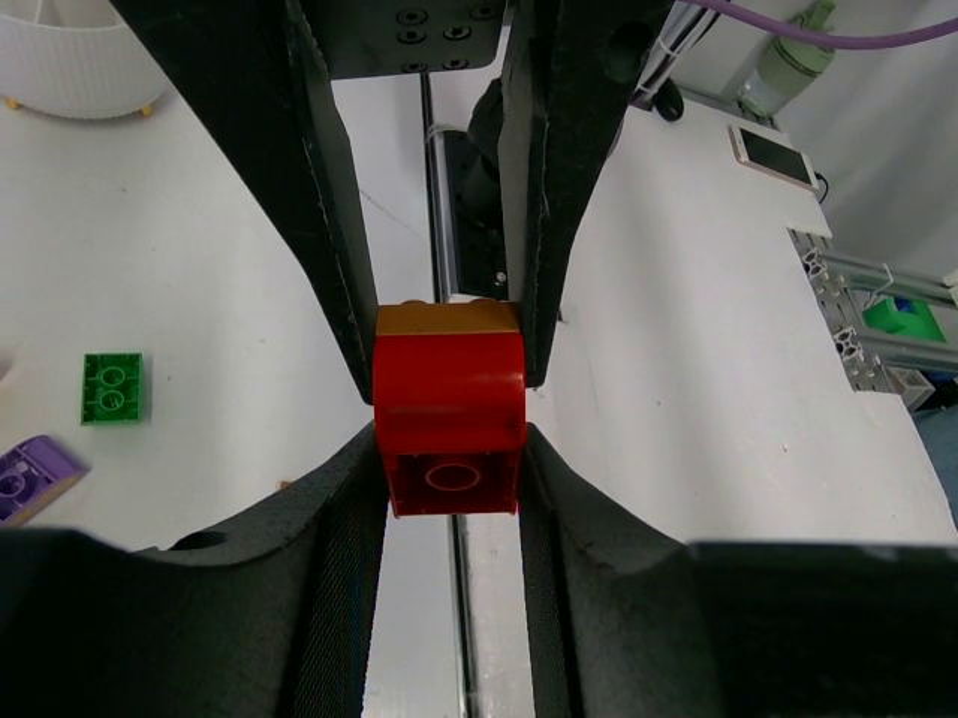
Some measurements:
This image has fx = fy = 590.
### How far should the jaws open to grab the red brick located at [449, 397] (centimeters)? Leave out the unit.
3.1

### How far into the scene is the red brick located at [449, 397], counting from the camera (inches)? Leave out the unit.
4.7

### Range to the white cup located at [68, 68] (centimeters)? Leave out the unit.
39.8

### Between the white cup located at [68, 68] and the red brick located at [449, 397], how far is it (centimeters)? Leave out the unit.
44.5

